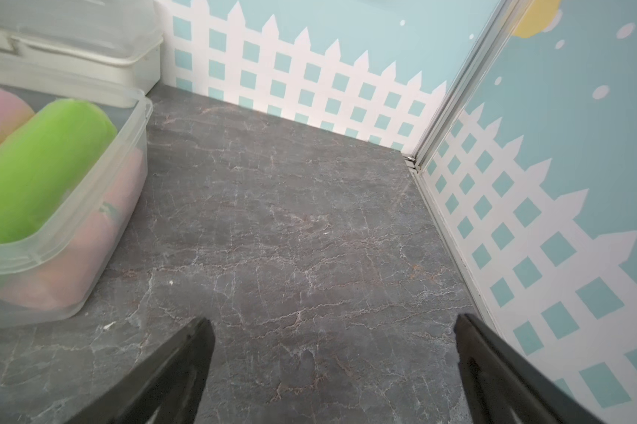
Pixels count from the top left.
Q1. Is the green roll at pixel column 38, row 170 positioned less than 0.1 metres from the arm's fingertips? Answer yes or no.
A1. No

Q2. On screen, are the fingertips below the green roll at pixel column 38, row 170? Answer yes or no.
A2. Yes

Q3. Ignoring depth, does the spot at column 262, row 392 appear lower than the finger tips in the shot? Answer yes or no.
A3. Yes

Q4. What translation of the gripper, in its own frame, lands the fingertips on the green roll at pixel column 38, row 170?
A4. Left: 0.205 metres, then up: 0.024 metres, then forward: 0.097 metres

